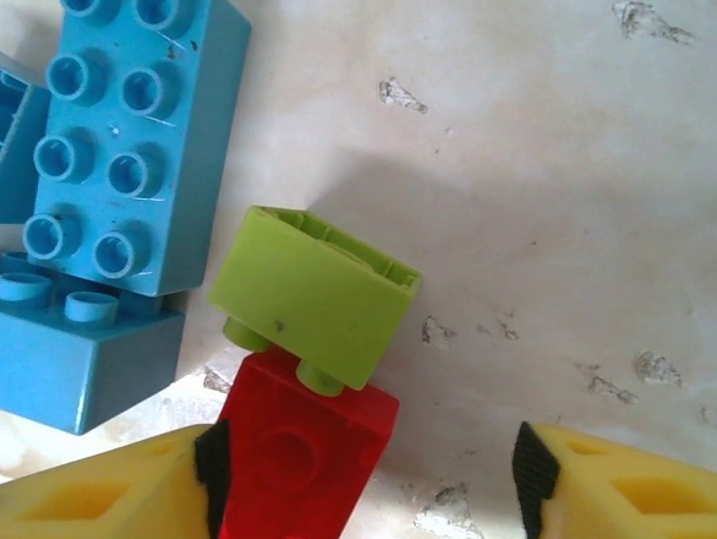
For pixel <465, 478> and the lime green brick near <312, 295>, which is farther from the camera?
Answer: Pixel <465, 478>
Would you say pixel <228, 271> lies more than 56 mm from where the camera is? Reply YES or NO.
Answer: YES
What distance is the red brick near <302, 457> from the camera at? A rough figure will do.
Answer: ~91 mm
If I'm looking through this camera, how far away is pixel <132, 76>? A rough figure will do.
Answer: ~92 mm
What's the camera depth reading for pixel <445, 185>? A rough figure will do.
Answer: ~106 mm
